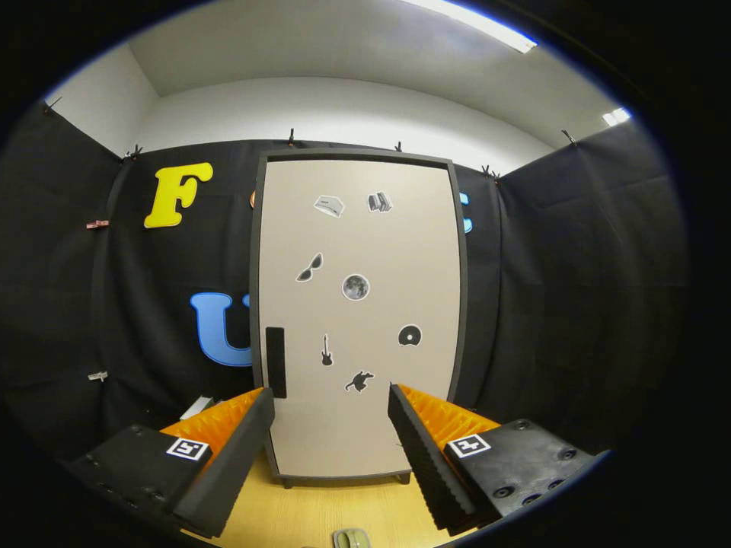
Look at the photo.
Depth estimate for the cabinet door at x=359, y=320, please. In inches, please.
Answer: 14.6 in
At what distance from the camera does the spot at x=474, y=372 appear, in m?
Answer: 1.030 m
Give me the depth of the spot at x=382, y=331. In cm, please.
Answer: 37.6 cm
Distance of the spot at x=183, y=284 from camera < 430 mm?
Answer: no
